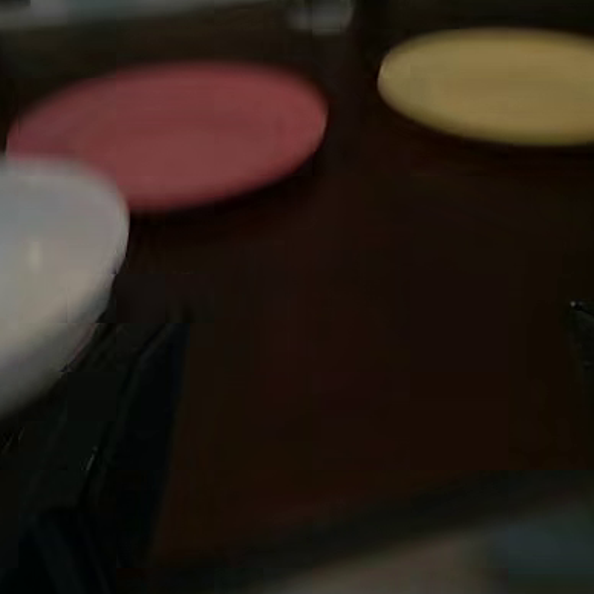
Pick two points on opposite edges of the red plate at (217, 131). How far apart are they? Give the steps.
True size ≈ 19.6 cm
Edge pixels: (24, 156), (324, 118)
Size in the image = sqrt((324 - 24)^2 + (156 - 118)^2) = 302 px
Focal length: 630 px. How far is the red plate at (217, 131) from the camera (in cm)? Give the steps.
Distance = focal length * true size / size in the image = 630 * 19.6 / 302 = 40.9 cm
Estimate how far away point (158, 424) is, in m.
0.087
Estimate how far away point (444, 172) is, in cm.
38.8
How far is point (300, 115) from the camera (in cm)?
43.6
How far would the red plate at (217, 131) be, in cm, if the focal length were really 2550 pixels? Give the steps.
Distance = focal length * true size / size in the image = 2550 * 19.6 / 302 = 165.5 cm
